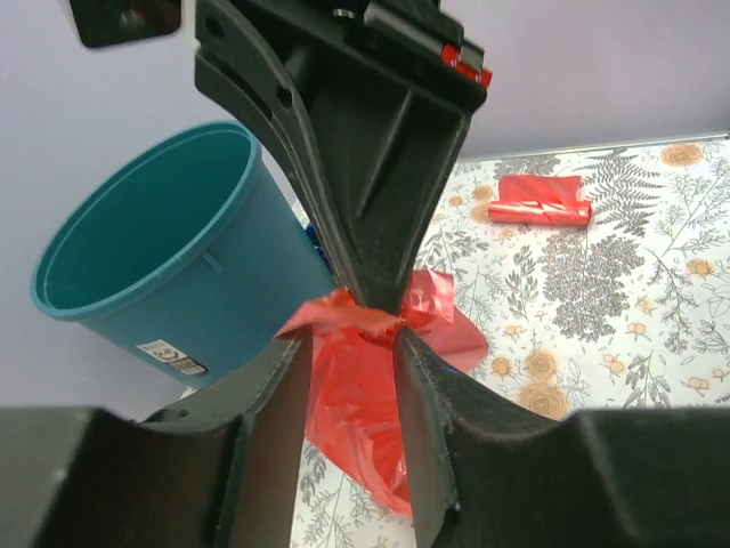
I want the one farther from the camera, point <18, 504> or point <510, 210>.
Options: point <510, 210> | point <18, 504>
point <510, 210>
Estimate depth: point <445, 32>.
Options: 7.8 centimeters | 15.1 centimeters
15.1 centimeters
Quick one: depth of the bin at pixel <149, 240>?
Options: 31.3 centimeters | 18.9 centimeters | 11.4 centimeters | 52.0 centimeters
52.0 centimeters
Estimate how far point <18, 504> lies from the bin at pixel <149, 240> in the physical scene.
Options: 54.0 centimeters | 97.8 centimeters | 177.2 centimeters
54.0 centimeters
Please identify which of point <273, 248> and point <196, 504> is nearest the camera.
Options: point <273, 248> | point <196, 504>
point <196, 504>
How far does point <46, 96> lie from the point of view of this shot?
Options: 98.2 centimeters | 50.1 centimeters
50.1 centimeters
